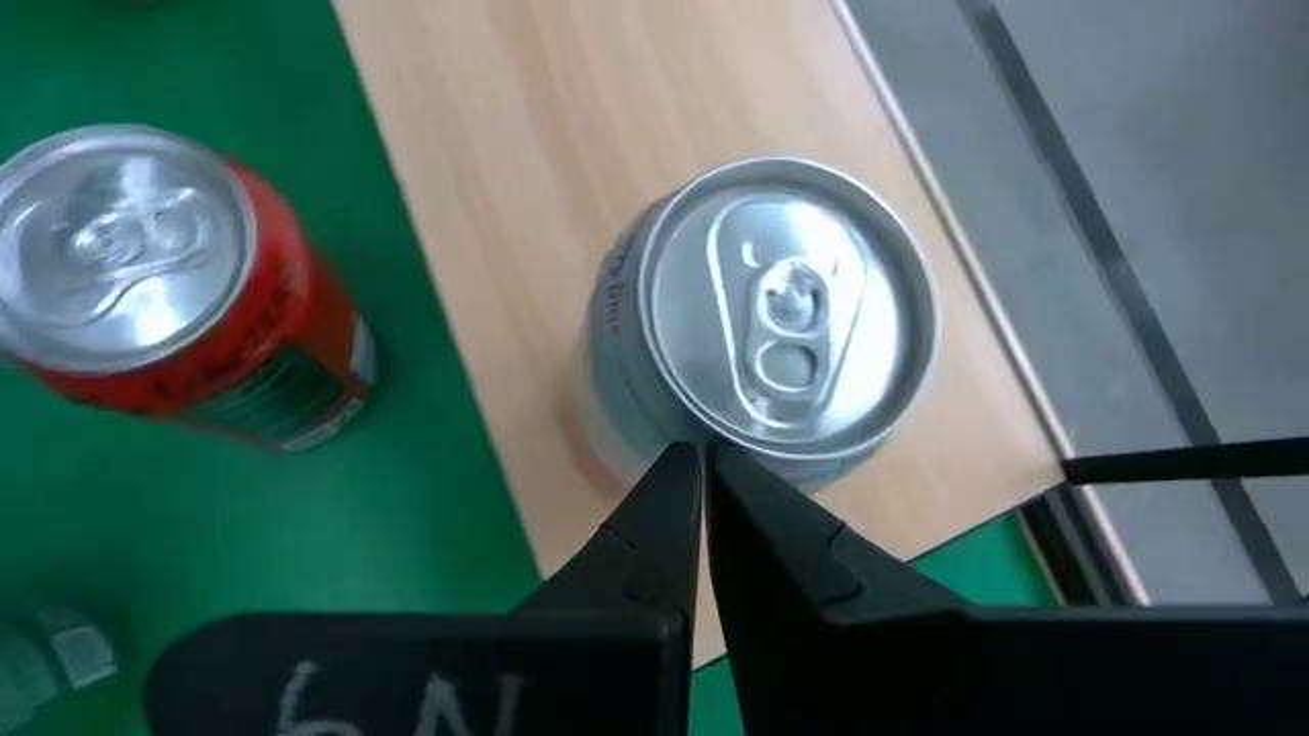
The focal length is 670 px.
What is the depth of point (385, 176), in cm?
27.2
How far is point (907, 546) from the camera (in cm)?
23.6
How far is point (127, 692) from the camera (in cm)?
21.4
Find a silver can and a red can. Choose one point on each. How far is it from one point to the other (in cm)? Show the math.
Silver can: at (765, 326), depth ≈ 10.9 cm
Red can: at (178, 317), depth ≈ 13.8 cm
Gap across the image ≈ 11.8 cm
Depth gap = 13.8 - 10.9 = 2.9 cm
Distance = √(gap across the image² + depth gap²) = √(11.8² + 2.9²) = 12.2 cm
